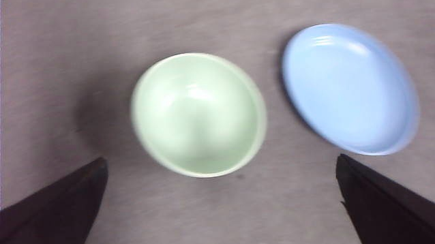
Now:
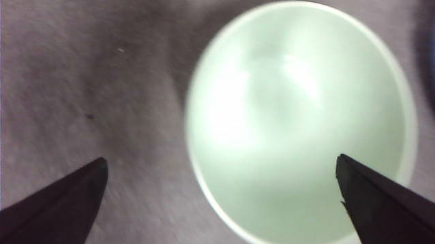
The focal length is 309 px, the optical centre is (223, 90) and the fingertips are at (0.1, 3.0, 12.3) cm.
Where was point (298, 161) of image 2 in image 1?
[207, 142]
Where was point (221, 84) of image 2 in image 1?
[155, 100]
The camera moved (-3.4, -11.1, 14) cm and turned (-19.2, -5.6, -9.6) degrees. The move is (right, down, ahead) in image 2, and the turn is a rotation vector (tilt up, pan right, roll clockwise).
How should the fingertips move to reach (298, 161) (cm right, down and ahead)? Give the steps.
In image 1: (207, 142)
Lens distortion: small
With the camera's turn undone = (207, 142) rotated by (19.2, 5.6, 9.6) degrees = (238, 37)
Shift in y = 37 − 161 = -124 px
Pixels from centre = 37 − 90 = -53 px
Depth = (focal length × move down − pixels from centre × move ahead) / shift = (309 × (-11.1) − (-53) × 14) / (-124) = (-3429.9 − (-742)) / (-124) = -2687.9 / (-124) = 21.7 cm
Right of the camera = (x − centre x) × depth / focal length = (298 − 223) × 21.7 / 309 = 5.3 cm
Down from the camera = (y − centre y) × depth / focal length = (161 − 90) × 21.7 / 309 = 5.0 cm
Offset = (right, down, depth) − fingertips = (5.3, 5.0, 21.7) − (0.1, 3.0, 12.3) = (5.2, 2.0, 9.4) cm
Between the fingers? no
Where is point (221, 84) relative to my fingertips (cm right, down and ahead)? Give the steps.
In image 1: (155, 100)
Lens distortion: small
With the camera's turn undone = (155, 100) rotated by (19.2, 5.6, 9.6) degrees = (192, -15)
Shift in y = -15 − 84 = -99 px
Pixels from centre = -15 − 90 = -105 px
Depth = (focal length × move down − pixels from centre × move ahead) / shift = (309 × (-11.1) − (-105) × 14) / (-99) = (-3429.9 − (-1470)) / (-99) = -1959.9 / (-99) = 19.8 cm
Right of the camera = (x − centre x) × depth / focal length = (221 − 223) × 19.8 / 309 = -0.1 cm
Down from the camera = (y − centre y) × depth / focal length = (84 − 90) × 19.8 / 309 = -0.4 cm
Offset = (right, down, depth) − fingertips = (-0.1, -0.4, 19.8) − (0.1, 3.0, 12.3) = (-0.2, -3.4, 7.5) cm
Between the fingers? no
